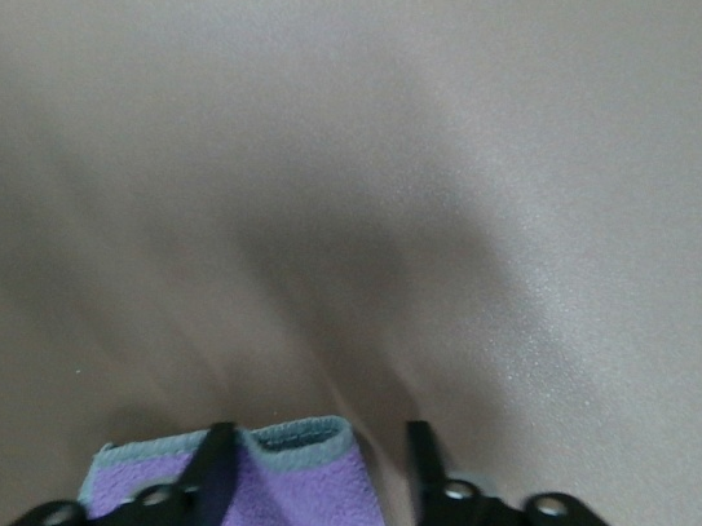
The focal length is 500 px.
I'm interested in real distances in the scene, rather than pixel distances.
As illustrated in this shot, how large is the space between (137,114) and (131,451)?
0.104m

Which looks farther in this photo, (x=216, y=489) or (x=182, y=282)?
(x=182, y=282)

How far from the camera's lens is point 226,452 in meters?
0.145

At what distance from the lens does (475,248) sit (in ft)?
0.483

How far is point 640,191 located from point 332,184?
0.089 meters

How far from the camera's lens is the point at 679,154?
140 mm

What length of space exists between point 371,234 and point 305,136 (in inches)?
1.41

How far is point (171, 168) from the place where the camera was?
156mm

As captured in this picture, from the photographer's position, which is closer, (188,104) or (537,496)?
(537,496)

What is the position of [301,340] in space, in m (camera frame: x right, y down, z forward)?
(-0.015, 0.024, 0.154)

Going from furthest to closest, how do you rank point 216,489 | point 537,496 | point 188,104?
1. point 188,104
2. point 216,489
3. point 537,496

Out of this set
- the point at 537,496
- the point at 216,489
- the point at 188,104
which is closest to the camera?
the point at 537,496

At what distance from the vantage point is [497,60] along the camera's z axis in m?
0.145

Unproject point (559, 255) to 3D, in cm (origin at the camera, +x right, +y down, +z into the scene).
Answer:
(6.0, -0.2, 14.4)

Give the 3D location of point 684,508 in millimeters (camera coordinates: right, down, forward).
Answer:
(96, 71, 142)

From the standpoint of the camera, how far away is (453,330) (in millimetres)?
148

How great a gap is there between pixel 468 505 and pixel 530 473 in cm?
4.8

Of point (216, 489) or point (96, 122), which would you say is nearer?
point (216, 489)

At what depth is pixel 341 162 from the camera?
15.1cm

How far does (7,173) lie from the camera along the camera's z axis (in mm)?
162

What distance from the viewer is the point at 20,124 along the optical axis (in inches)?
6.35

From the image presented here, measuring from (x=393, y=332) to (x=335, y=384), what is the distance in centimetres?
2.4

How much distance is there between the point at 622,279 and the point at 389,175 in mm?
74
